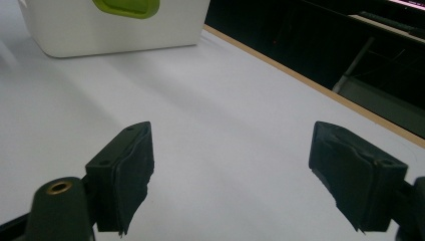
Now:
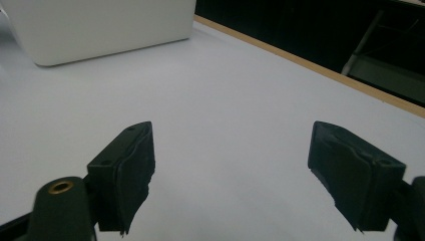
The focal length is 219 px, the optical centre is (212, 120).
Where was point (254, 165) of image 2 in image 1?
[258, 172]
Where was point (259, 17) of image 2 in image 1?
[257, 30]
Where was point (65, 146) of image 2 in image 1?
[76, 138]
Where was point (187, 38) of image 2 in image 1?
[195, 44]
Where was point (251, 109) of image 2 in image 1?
[255, 119]
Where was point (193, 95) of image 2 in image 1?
[201, 100]
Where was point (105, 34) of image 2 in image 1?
[118, 32]
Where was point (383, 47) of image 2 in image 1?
[371, 72]
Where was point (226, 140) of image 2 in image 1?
[232, 146]
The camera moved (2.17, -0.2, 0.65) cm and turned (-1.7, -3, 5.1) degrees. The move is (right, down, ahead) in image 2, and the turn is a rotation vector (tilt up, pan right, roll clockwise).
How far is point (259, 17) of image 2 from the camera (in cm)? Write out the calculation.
In image 1: (257, 30)
Lens distortion: small
Without the rotation = (257, 30) rotated by (1.7, 3, -5.1) degrees = (261, 17)
Disparity in x = 261 − 259 = 2 px, too small to triangulate
Estimated depth ≈ 147.7 cm
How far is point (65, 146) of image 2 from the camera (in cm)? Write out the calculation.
In image 1: (76, 138)
Lens distortion: small
Without the rotation = (76, 138) rotated by (1.7, 3, -5.1) degrees = (93, 142)
Disparity in x = 93 − 65 = 28 px
Pixels from centre = 93 − 212 = -119 px
Depth = (focal length × move right − pixels from centre × move ahead) / disparity = (219 × 2.17 − (-119) × 0.65) / 28 = (475.23 − (-77.35)) / 28 = 552.58 / 28 = 19.7 cm
